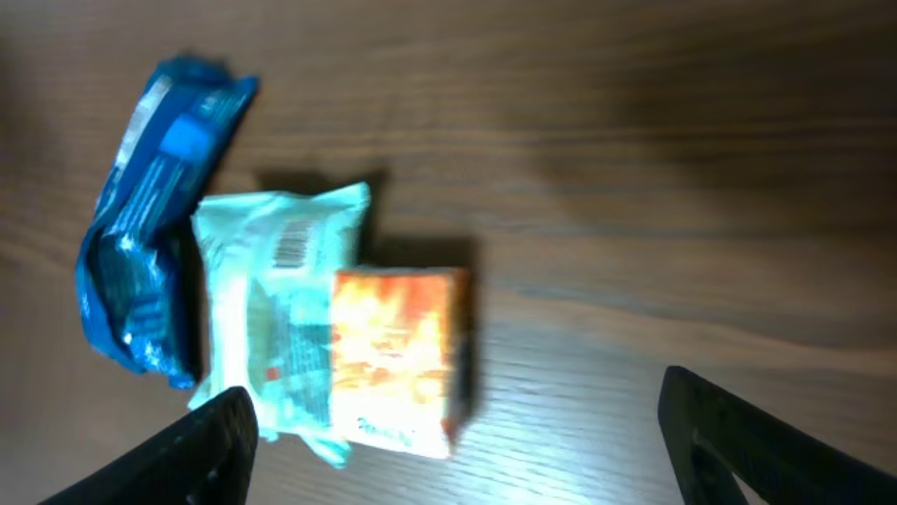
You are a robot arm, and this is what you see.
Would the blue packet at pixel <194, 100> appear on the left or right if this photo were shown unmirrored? left
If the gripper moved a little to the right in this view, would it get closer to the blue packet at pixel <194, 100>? no
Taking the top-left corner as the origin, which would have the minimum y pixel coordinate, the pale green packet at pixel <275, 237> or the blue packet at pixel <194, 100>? the blue packet
